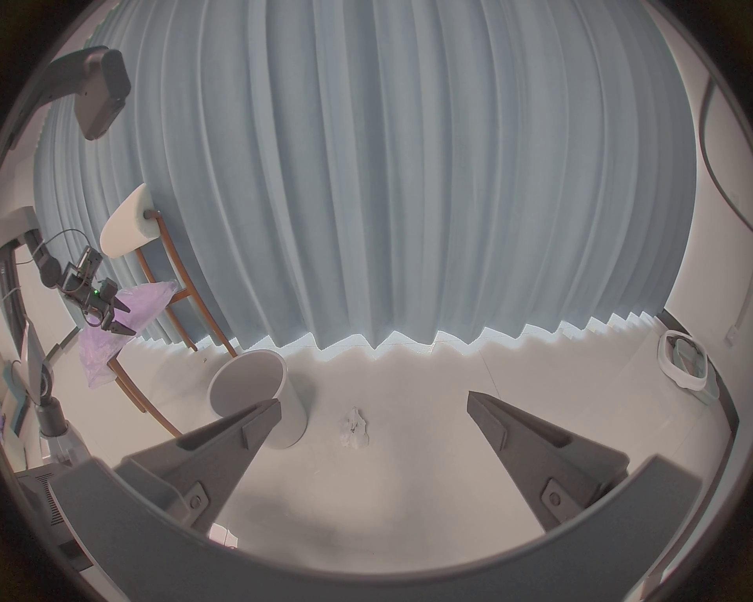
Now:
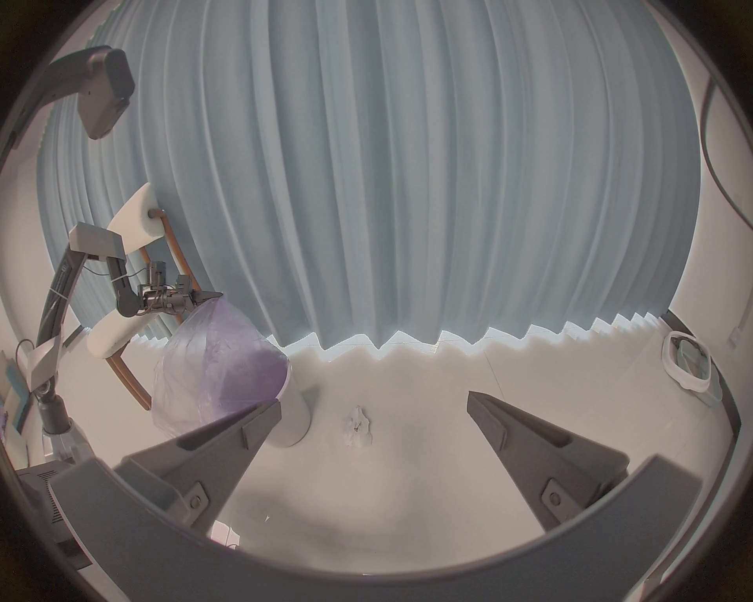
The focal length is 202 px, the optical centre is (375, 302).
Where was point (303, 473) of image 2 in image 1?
[300, 474]
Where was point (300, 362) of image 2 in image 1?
[296, 363]
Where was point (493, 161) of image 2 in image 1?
[489, 163]
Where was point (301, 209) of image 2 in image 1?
[298, 209]
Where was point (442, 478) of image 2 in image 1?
[440, 478]
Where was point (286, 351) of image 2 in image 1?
[283, 352]
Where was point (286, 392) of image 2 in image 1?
[282, 394]
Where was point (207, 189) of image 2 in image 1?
[203, 189]
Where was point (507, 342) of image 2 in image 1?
[502, 342]
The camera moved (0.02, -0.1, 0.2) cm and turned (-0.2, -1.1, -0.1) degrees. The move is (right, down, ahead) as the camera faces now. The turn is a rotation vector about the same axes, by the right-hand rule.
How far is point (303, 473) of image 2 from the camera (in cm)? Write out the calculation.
Match in image 1: (300, 474)
Lens distortion: too large to triangulate
Depth by eye ≈ 46.4 cm
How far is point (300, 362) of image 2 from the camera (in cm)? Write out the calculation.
Match in image 1: (296, 363)
Lens distortion: small
With the camera's turn undone = (296, 363) rotated by (0.2, 1.1, 0.1) degrees = (300, 362)
Shift in x = 300 - 300 = 0 px, too small to triangulate
Depth by eye ≈ 87.0 cm
